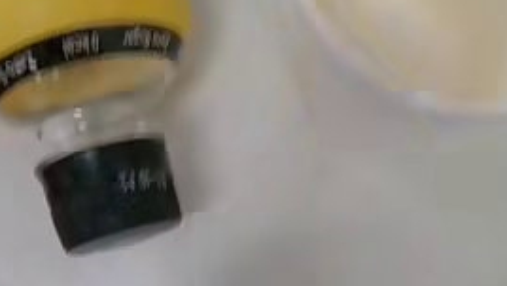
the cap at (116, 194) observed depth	17.5 cm.
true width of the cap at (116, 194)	3.0 cm.
